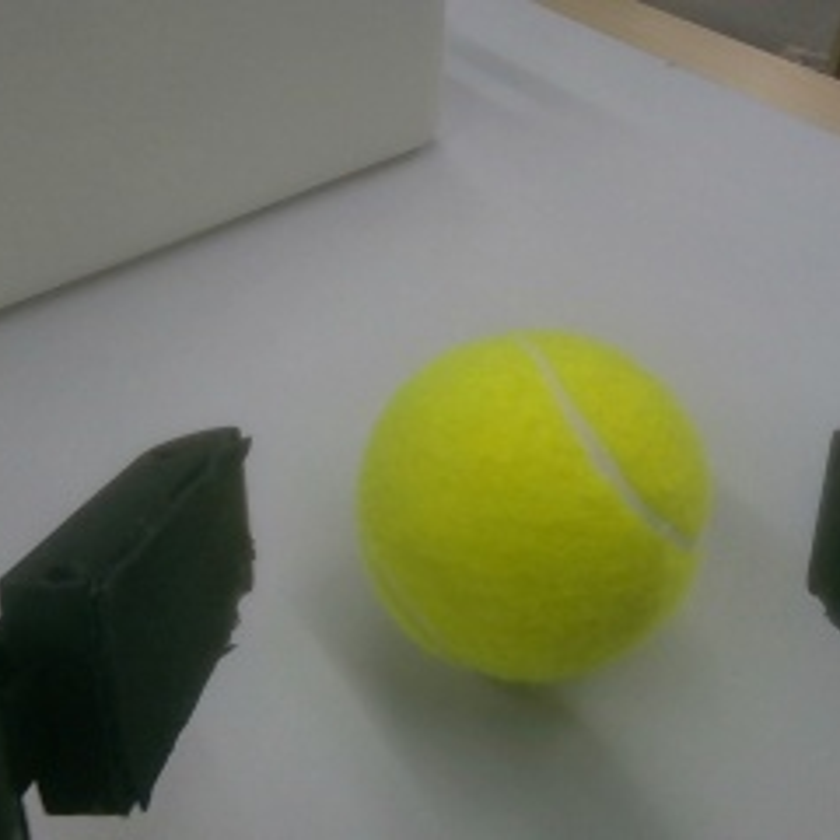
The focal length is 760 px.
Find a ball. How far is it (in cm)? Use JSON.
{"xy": [530, 505], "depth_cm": 11.9}
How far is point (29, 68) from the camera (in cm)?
19.7
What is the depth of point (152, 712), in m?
0.068
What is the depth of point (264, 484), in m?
0.194
